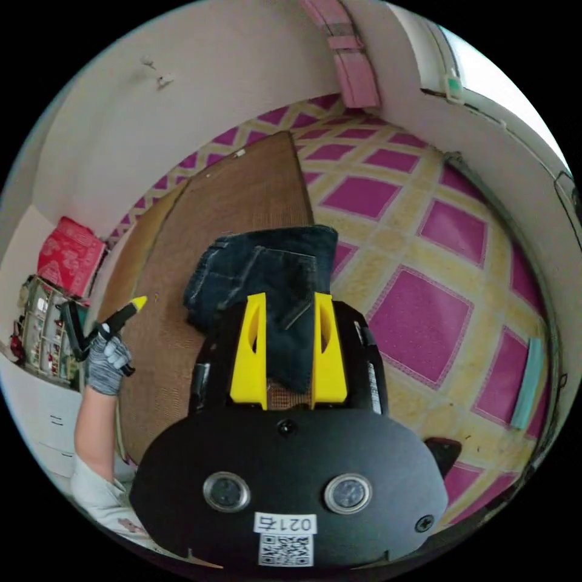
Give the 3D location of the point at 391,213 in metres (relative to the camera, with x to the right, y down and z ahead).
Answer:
(0.308, -0.258, 0.448)

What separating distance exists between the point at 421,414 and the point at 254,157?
1.56 metres

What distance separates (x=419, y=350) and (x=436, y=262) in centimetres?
23.4

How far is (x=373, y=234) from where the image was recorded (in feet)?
1.45

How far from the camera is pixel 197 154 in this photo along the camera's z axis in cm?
127.5

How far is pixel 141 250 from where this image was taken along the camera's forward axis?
3.431ft

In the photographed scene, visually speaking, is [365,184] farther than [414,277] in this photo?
Yes

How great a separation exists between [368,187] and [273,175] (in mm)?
498

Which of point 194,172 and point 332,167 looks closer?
point 332,167

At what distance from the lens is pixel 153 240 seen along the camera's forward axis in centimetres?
101.3

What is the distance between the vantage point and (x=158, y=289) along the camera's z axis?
0.70 meters

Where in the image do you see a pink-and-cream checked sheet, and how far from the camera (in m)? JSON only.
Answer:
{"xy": [425, 315], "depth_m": 0.320}

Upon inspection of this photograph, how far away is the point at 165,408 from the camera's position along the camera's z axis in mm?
435

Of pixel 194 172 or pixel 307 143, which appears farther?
pixel 194 172

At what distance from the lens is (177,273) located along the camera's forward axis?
68.9 cm

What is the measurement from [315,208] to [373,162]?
399 mm

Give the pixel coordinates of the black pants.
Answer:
[267, 273]

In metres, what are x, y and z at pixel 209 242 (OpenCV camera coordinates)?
(-0.371, -0.238, 0.689)

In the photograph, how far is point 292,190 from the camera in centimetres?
64.1
